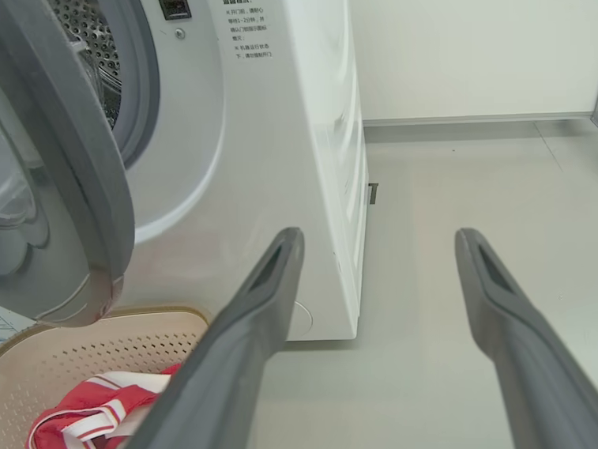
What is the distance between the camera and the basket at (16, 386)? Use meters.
about 0.497 meters

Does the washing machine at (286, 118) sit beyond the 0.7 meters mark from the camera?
nope

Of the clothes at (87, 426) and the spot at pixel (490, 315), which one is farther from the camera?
the clothes at (87, 426)

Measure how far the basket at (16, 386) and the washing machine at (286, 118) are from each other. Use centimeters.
about 45.6 centimeters

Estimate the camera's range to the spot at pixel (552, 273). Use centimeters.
about 56.1 centimeters

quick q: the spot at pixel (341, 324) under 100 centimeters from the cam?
yep

